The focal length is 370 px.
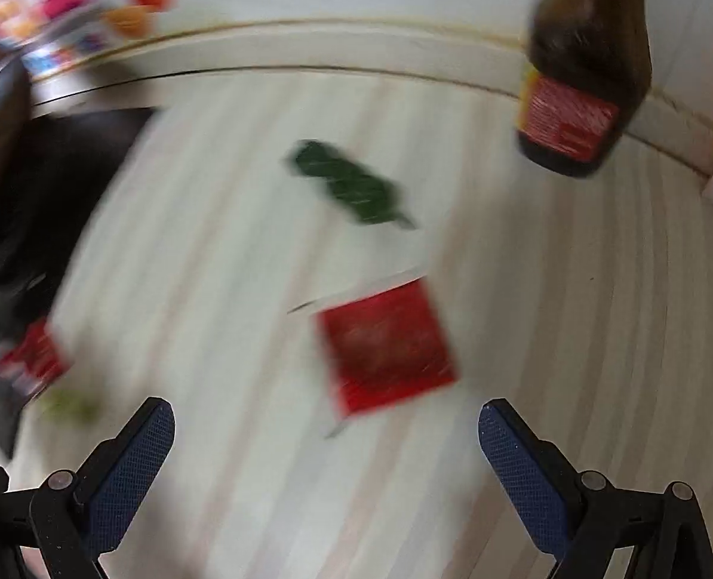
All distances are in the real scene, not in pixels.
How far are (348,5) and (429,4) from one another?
64 mm

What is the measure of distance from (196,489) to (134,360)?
0.098 meters

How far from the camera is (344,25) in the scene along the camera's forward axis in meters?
0.239

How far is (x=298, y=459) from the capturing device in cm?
18.6

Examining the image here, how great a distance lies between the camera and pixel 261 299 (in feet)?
0.721

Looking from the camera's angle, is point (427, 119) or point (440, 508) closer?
point (440, 508)

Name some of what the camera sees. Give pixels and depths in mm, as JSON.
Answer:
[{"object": "flat red packet", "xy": [384, 350], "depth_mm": 198}, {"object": "red wrapper", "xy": [32, 360], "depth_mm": 214}, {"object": "dark green scrap", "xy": [349, 184], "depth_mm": 232}, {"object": "brown sauce bottle", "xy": [585, 76], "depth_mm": 143}]

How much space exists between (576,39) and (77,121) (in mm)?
513

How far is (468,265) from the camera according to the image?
211mm

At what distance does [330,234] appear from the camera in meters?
0.229

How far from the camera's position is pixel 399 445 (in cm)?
18.4

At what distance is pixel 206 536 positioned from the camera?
0.577ft

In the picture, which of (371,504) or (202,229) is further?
(202,229)

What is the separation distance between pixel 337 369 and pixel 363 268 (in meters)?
0.062

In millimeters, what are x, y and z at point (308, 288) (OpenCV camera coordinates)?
(-28, -1, 219)

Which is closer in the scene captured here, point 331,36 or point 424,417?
point 424,417

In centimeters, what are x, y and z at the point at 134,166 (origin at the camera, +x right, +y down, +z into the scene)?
(-20.4, -11.7, 28.7)

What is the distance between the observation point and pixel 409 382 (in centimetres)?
19.0
